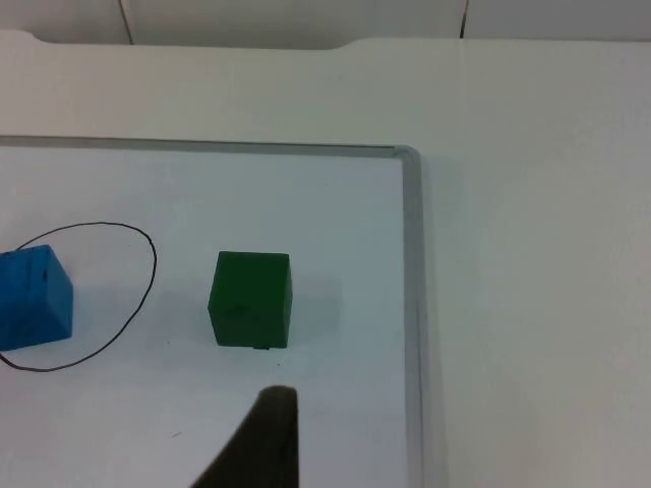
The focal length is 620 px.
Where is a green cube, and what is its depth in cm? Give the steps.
Position in the image: (251, 297)
Opposite edges: (248, 346), (252, 252)
Size in pixels = √((252 − 248)² + (346 − 252)²) = 94 px
True size ≈ 6.6 cm
Depth = focal length × true size / size in pixels = 620 × 6.6 / 94 = 43.5 cm
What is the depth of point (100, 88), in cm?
65.8
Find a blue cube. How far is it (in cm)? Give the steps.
Position in the image: (31, 295)
Opposite edges: (37, 246), (37, 345)
Size in pixels = 345 − 246 = 99 px
True size ≈ 7.0 cm
Depth = focal length × true size / size in pixels = 620 × 7.0 / 99 = 43.8 cm
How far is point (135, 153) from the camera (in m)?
0.582
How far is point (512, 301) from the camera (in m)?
0.462
